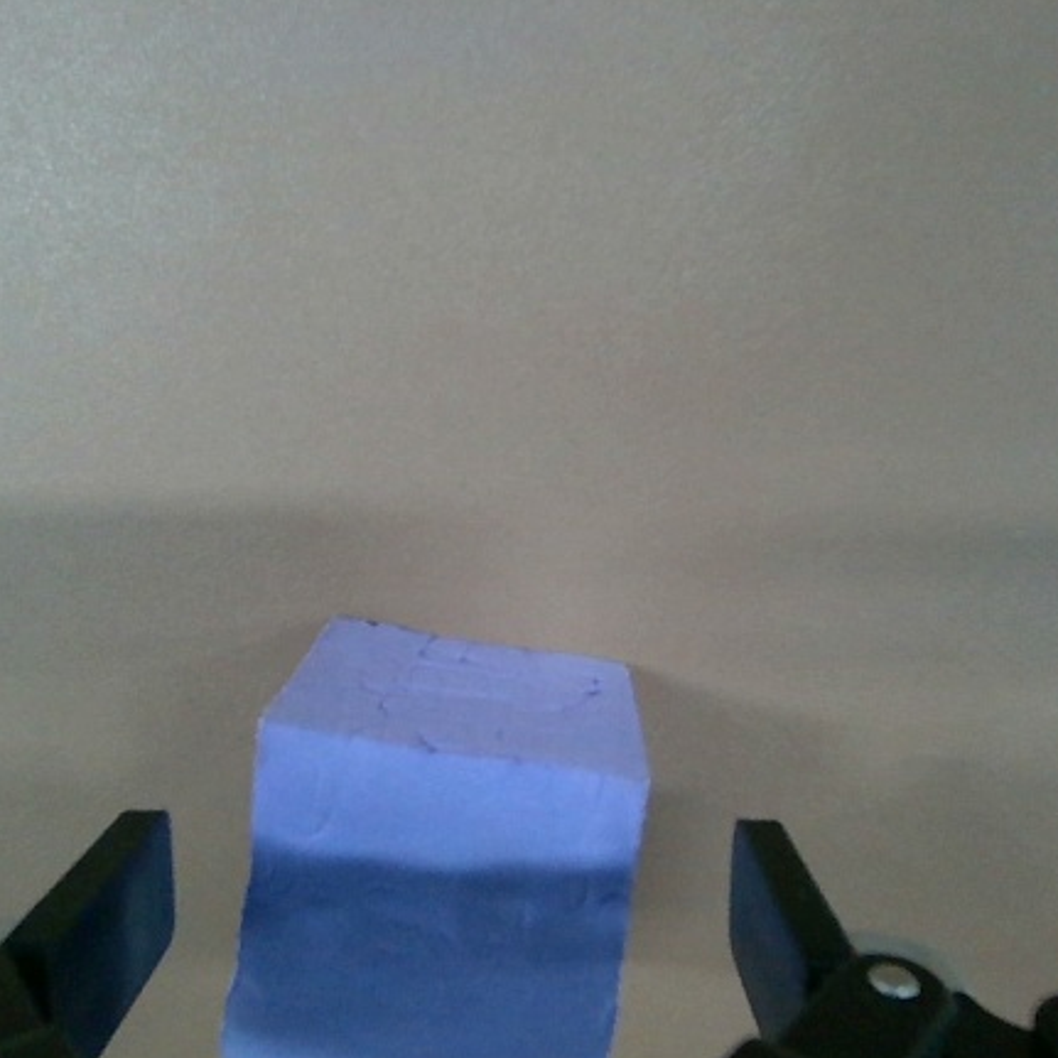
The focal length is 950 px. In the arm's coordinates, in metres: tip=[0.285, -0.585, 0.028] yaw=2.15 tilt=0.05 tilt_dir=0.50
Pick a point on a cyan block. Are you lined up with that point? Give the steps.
Cyan block: at (452, 784)
Going straight down, the gripper lands at: (453, 866)
Error right in the image ≈ 0.002 m
Error up in the image ≈ 0.026 m
Image right, in the arm's axes = (cos(yaw), sin(yaw)) = (cos(2.15), sin(2.15)) = (-0.547, 0.837)
Image up, in the arm's axes = (-sin(yaw), cos(yaw)) = (-0.837, -0.547)
Move = error right × image right + error up × image up = 0.002 × (-0.547, 0.837) + 0.026 × (-0.837, -0.547) = (-0.023, -0.013) m
Goal = tip + move = (0.285, -0.585) + (-0.023, -0.013) = (0.262, -0.598) m
Distance to move = √((-0.023)² + (-0.013)²) = 0.026 m
Lined up (within 0.02 m)? 0.026 ≥ 0.02, so no
